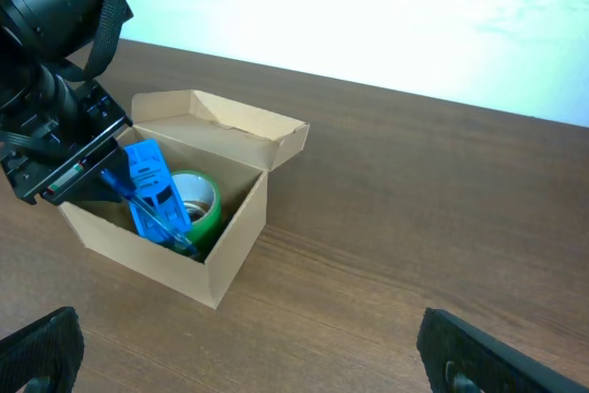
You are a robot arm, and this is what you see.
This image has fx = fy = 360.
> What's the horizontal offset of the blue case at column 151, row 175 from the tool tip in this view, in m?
left by 0.115
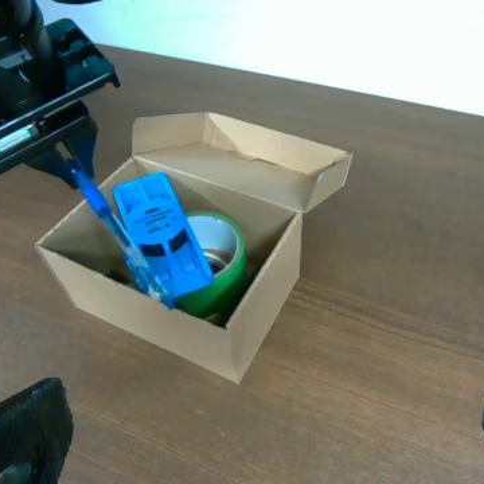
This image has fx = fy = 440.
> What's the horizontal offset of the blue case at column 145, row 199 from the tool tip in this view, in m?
left by 0.131
